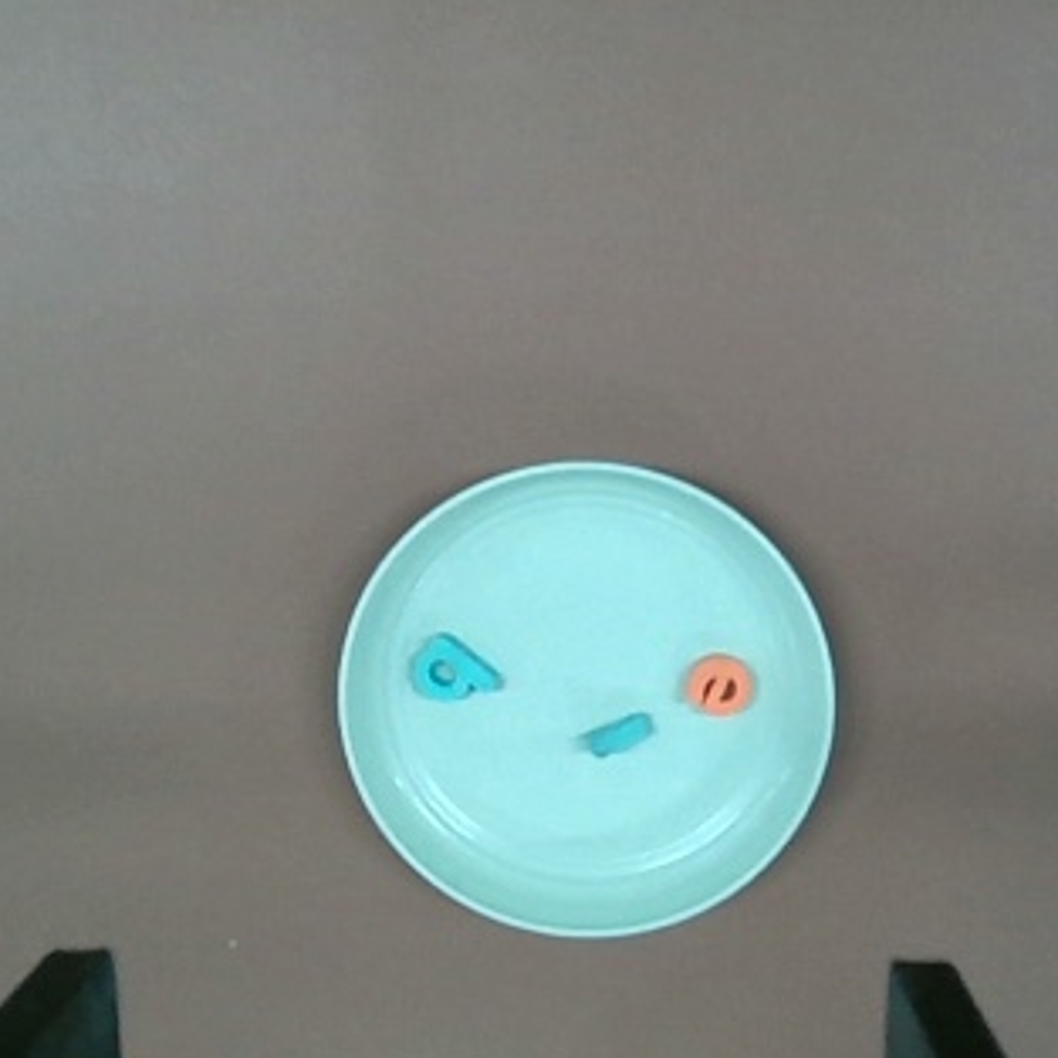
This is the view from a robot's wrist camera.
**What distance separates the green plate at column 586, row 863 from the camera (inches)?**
The green plate at column 586, row 863 sits 22 in from the camera.

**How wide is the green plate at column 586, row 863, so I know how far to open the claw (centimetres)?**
The green plate at column 586, row 863 is approximately 20 cm in width.

